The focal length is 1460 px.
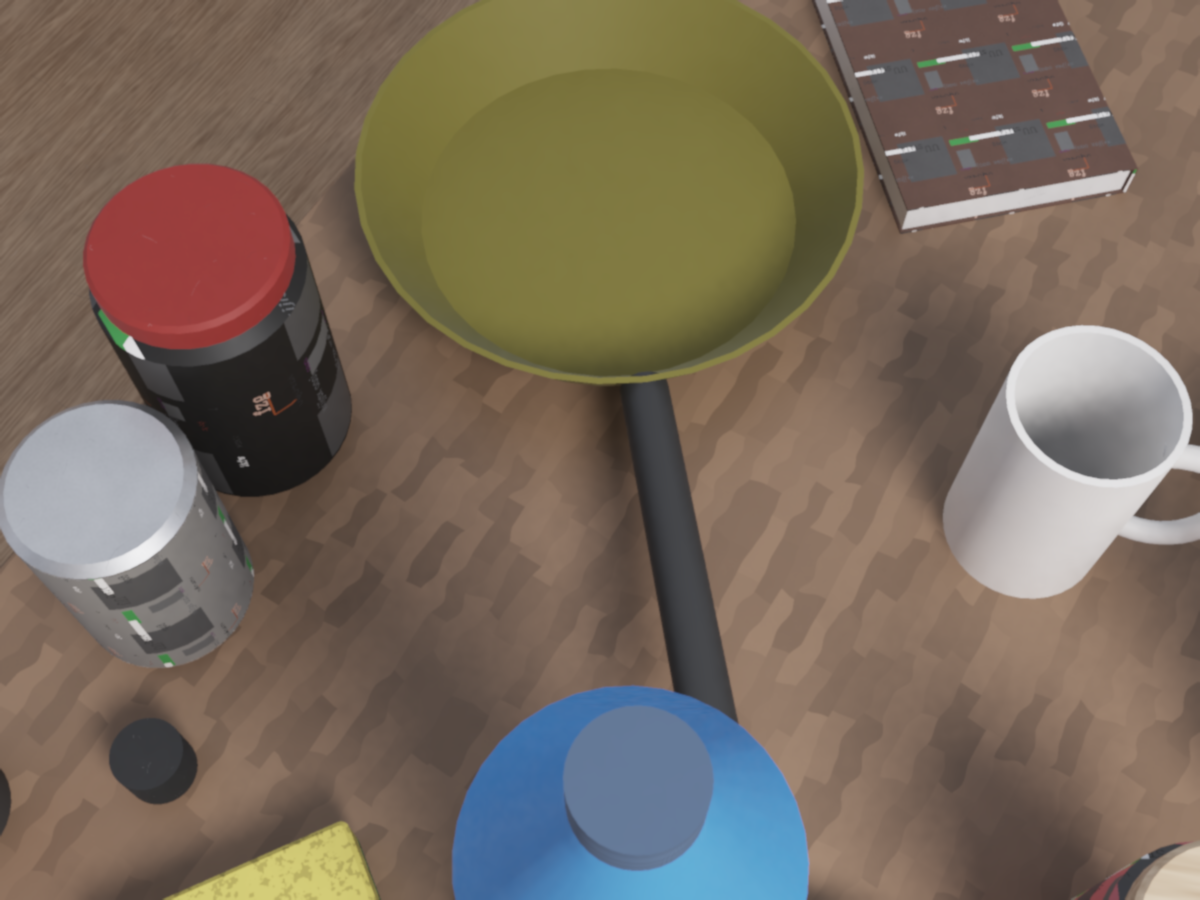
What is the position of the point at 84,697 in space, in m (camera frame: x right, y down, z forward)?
(-0.218, 0.105, 0.618)

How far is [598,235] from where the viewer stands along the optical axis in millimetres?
720

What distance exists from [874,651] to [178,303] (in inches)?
12.61

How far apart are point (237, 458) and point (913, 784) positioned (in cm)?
31.4

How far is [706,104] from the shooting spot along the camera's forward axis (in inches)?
29.81

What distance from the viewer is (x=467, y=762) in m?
0.606

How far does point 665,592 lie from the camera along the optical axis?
1.888 ft

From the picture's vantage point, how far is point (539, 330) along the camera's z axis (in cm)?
69.6

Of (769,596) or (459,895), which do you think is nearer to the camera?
(459,895)

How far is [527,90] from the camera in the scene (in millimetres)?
761

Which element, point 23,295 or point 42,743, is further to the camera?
point 23,295

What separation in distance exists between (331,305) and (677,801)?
0.464 meters

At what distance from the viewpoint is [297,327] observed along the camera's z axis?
1.871 ft

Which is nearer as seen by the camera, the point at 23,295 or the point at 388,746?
the point at 388,746

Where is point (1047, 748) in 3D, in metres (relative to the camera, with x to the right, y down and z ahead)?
(0.187, 0.124, 0.609)

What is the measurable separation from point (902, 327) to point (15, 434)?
113.3 centimetres

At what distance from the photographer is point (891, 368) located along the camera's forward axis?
69.1 centimetres
